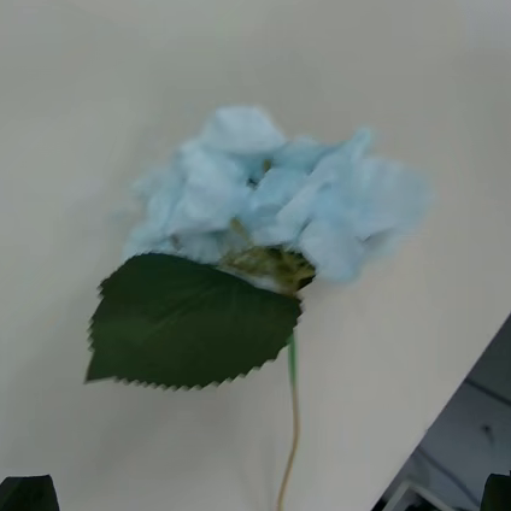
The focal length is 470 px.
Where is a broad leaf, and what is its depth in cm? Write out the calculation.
Pixel: (152, 318)
Edge pixels: (189, 388), (200, 264)
Span in pixels = sqrt((200 - 189)^2 + (388 - 264)^2) = 124 px
True span ≈ 5.7 cm
Distance = focal length * true span / span in pixels = 470 * 5.7 / 124 = 21.6 cm
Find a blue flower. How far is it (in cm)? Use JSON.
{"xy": [340, 209], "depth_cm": 20.1}
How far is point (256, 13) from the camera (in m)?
0.323
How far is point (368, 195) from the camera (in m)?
0.199
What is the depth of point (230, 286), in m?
0.217
